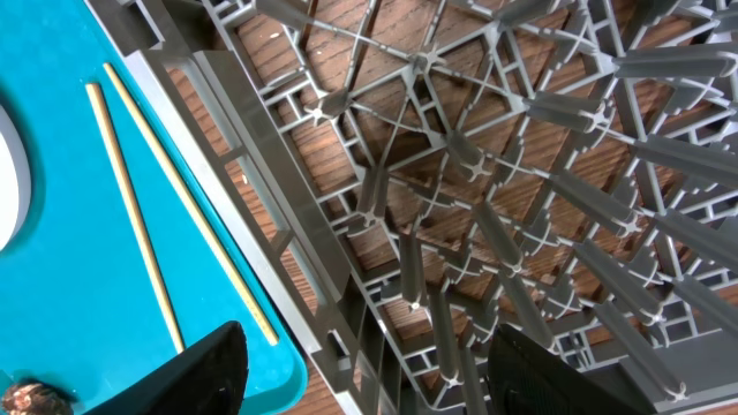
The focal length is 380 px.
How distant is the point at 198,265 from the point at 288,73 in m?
0.167

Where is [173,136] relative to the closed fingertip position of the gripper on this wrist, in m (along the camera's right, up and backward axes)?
(-0.082, 0.065, -0.065)

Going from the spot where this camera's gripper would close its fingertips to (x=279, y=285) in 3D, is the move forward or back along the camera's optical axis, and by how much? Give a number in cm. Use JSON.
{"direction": "forward", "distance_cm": 8.5}

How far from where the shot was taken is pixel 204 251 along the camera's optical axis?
291mm

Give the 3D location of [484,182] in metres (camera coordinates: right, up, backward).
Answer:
(0.081, 0.016, -0.254)

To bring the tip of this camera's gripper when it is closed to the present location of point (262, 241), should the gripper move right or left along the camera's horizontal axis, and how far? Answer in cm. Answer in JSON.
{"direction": "left", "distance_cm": 4.9}

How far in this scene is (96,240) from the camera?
0.295 metres

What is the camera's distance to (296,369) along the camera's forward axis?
0.320 meters

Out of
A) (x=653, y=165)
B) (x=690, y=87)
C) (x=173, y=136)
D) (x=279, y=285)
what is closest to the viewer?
(x=173, y=136)

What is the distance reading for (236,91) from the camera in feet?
0.686

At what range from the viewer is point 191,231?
11.24 inches

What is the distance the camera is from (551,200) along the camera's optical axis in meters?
0.241

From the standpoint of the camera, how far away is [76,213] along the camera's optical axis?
28.9cm

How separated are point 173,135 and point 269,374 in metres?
0.245

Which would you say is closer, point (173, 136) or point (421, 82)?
point (173, 136)

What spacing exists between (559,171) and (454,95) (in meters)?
0.083

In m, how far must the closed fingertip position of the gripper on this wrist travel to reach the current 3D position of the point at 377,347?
0.188

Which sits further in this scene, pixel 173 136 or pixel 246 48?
pixel 246 48

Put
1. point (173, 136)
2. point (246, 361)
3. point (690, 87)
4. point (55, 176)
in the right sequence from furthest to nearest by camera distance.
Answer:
point (55, 176)
point (690, 87)
point (173, 136)
point (246, 361)

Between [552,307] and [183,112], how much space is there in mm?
260

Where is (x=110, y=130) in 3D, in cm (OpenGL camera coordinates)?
(-18.0, 5.3, -26.2)

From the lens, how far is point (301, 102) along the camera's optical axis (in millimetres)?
243

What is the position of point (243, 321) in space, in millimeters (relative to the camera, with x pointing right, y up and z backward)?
(-101, -95, -310)

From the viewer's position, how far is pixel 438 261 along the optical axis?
0.275m

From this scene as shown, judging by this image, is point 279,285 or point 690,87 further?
point 690,87

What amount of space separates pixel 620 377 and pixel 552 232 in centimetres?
11.8
